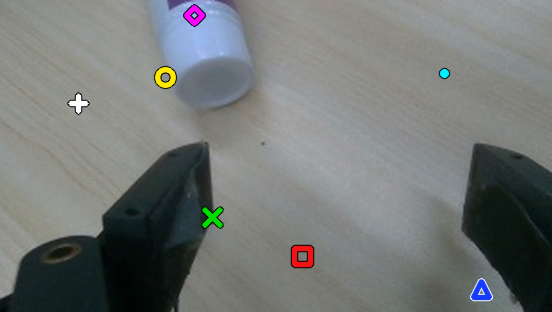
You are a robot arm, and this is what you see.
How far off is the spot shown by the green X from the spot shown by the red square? 3.7cm
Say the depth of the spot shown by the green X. 9.7cm
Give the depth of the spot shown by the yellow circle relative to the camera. 15.2cm
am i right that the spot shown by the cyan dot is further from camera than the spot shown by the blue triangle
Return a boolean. true
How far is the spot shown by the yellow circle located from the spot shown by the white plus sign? 3.5cm
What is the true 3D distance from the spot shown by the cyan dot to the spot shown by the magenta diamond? 8.8cm
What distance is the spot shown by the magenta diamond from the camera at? 12.0cm
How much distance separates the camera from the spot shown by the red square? 12.0cm
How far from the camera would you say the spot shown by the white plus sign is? 15.4cm
